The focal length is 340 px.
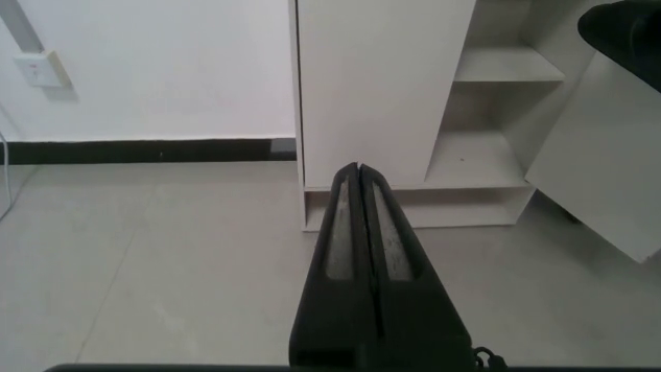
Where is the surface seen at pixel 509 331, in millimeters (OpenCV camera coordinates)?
(289, 236, 541)

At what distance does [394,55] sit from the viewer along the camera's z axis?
17.12 inches

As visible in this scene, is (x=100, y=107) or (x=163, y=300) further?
(x=100, y=107)

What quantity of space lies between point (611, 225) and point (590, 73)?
223mm

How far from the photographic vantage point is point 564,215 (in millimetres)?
727

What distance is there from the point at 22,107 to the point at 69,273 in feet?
1.21

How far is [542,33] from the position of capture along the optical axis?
56.8 centimetres

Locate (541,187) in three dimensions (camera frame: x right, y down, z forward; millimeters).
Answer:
(364, 3, 583)

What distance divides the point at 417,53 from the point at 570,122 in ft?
0.90

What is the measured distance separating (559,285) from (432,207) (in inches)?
10.36

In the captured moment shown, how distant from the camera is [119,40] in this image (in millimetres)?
617

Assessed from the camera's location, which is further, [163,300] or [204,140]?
[204,140]

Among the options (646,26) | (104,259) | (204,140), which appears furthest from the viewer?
(204,140)

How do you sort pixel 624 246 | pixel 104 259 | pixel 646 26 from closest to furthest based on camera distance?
pixel 646 26 → pixel 624 246 → pixel 104 259

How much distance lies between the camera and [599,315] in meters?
0.57

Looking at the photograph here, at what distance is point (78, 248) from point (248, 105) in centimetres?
42.0

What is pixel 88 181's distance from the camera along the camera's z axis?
73.7cm

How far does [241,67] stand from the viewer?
664mm

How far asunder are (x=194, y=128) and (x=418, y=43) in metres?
0.52

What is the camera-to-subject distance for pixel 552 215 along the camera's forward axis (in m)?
0.73

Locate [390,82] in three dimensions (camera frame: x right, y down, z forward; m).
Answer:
(0.080, -0.140, 0.459)

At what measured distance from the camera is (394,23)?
40.9cm

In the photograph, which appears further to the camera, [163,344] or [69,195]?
[69,195]
